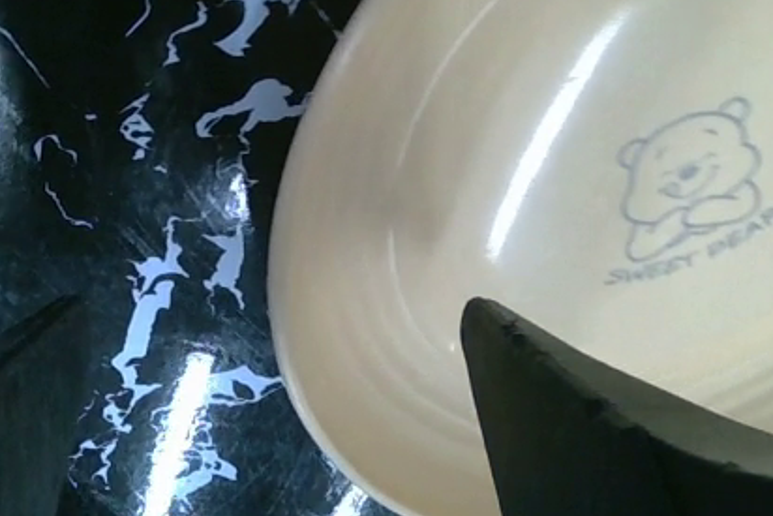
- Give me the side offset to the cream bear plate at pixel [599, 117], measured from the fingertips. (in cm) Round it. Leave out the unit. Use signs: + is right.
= 7
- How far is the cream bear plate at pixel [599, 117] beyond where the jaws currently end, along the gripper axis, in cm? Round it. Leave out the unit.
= 3
